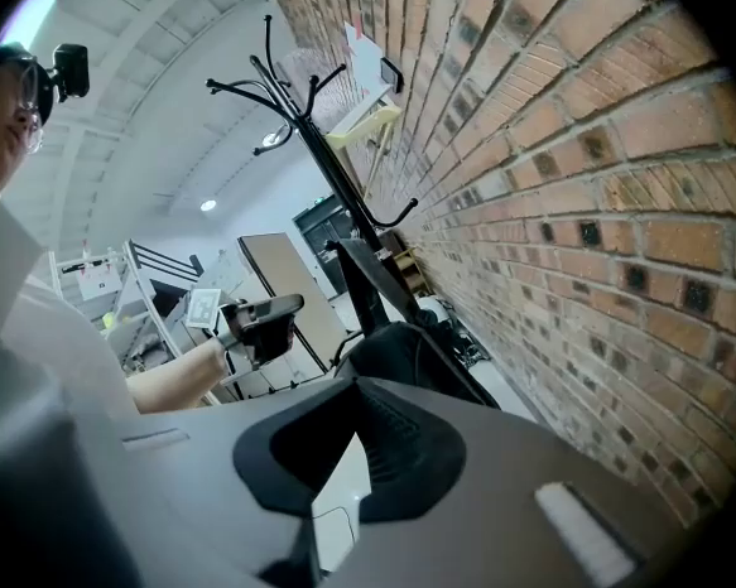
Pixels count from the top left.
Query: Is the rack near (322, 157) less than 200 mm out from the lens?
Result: Nope.
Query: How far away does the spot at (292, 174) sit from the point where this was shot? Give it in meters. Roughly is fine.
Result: About 4.97 m.
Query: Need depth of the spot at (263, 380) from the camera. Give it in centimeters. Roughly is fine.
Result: About 226 cm.
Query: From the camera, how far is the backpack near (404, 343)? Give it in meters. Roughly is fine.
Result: About 0.41 m.
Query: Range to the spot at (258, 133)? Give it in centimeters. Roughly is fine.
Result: About 393 cm.
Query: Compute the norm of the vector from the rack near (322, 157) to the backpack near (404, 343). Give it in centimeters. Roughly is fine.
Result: About 47 cm.
